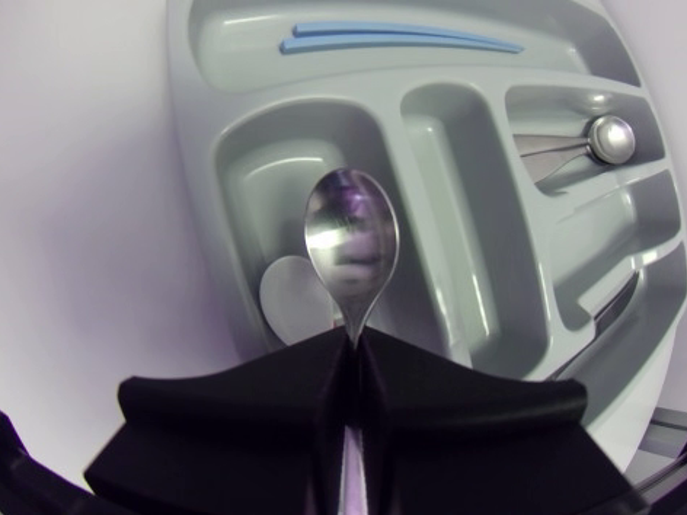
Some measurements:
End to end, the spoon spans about 0.040 m.
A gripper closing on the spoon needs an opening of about 0.026 m.
